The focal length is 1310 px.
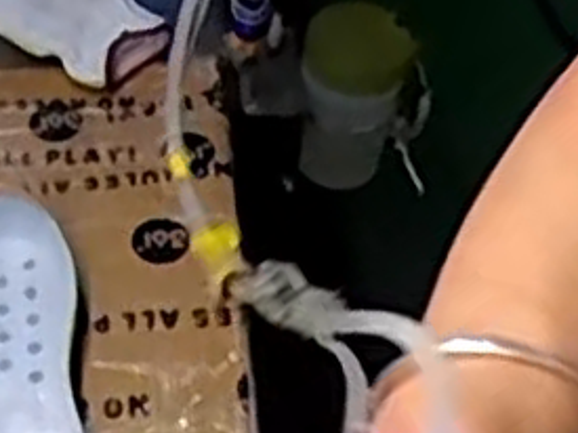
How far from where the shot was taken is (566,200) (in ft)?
1.21

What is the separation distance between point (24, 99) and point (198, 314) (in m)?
0.19

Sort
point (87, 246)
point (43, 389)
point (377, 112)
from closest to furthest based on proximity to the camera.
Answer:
point (43, 389)
point (87, 246)
point (377, 112)

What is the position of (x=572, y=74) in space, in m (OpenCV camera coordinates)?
(0.086, -0.044, 0.415)

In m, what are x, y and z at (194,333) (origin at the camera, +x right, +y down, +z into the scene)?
(-0.053, 0.065, 0.731)

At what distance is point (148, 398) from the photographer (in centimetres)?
70.5

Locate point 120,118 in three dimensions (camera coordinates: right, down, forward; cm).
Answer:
(-10.5, -6.1, 81.6)

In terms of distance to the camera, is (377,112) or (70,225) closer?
(70,225)

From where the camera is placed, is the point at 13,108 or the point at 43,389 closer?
the point at 43,389

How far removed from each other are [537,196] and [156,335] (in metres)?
0.38

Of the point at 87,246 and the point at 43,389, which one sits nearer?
the point at 43,389

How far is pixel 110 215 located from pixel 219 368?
0.395 ft

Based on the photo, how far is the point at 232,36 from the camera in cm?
82.9

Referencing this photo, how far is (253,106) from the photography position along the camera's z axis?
89.0 cm

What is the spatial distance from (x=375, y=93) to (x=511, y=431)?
2.050 ft

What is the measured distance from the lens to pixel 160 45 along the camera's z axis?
0.84 metres

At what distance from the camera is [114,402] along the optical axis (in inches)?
27.57

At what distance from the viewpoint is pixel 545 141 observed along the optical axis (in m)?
0.40

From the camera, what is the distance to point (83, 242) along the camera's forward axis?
2.483 ft

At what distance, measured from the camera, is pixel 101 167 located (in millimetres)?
795

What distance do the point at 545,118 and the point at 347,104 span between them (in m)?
0.53

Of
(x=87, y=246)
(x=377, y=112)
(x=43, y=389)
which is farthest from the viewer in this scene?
(x=377, y=112)
